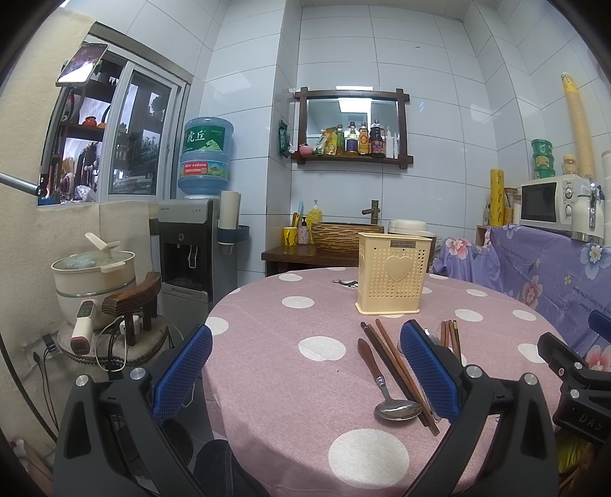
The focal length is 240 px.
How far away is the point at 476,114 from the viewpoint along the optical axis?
1.110 metres

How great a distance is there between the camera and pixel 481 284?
854 mm

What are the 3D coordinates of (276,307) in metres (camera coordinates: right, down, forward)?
(-0.061, 0.104, 0.471)

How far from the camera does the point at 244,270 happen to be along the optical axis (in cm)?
122.9

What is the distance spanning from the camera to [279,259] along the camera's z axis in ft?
3.619

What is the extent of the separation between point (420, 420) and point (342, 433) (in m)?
0.081

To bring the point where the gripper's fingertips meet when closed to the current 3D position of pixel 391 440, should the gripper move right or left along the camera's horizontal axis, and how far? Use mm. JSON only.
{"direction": "right", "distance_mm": 77}

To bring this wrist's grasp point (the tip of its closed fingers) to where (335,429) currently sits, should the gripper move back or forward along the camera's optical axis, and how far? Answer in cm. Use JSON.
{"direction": "forward", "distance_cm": 4.2}

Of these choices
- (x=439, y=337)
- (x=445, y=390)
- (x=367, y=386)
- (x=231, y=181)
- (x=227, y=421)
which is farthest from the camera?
(x=231, y=181)

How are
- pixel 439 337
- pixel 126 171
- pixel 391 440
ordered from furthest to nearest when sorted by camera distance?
1. pixel 126 171
2. pixel 439 337
3. pixel 391 440

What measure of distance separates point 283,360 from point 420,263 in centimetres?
30.9

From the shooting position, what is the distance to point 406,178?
1.333 metres

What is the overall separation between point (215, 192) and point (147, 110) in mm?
630

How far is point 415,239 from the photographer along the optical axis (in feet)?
1.340

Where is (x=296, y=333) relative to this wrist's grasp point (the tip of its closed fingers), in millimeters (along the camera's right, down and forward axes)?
(-15, 90, 236)

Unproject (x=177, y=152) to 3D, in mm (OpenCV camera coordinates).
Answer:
(-703, -569, 1051)

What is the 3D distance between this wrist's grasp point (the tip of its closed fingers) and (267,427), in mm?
135

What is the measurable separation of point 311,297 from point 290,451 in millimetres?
394

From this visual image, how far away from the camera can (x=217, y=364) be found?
26.4 cm

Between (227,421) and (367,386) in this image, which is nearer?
(227,421)

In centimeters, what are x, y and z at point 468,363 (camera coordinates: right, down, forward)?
(23.2, 15.2, 25.1)

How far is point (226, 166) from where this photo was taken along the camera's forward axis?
105.0 cm

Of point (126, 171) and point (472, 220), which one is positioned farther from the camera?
point (472, 220)

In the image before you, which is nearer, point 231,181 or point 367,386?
point 367,386

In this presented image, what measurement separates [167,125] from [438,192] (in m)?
1.662

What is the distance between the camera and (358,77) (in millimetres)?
1264

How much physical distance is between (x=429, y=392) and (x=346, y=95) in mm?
1651
